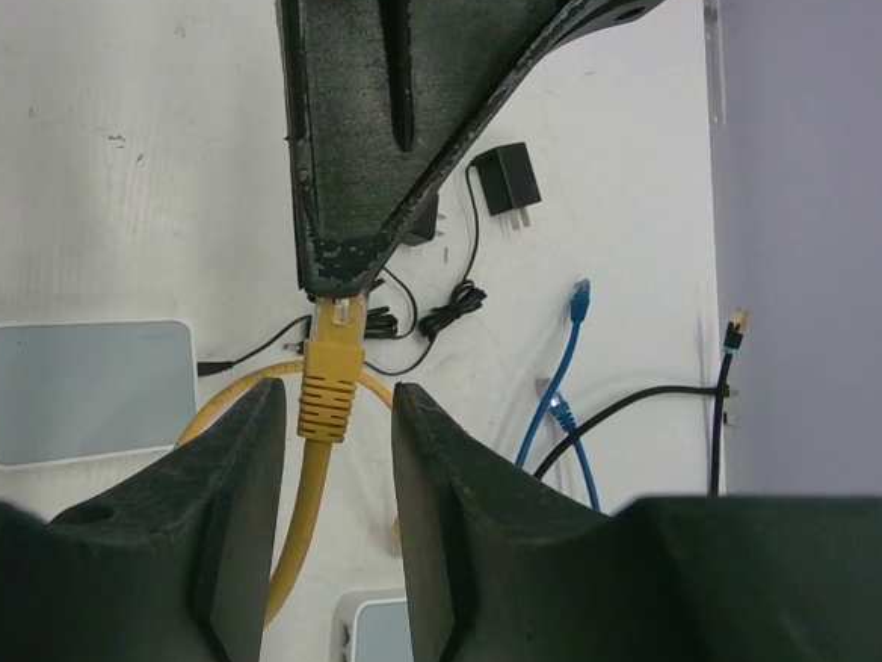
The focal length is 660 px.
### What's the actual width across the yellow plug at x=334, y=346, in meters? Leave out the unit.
0.013

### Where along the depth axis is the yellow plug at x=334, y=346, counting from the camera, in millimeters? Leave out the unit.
144

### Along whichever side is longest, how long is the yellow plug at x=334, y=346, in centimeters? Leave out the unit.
3.1

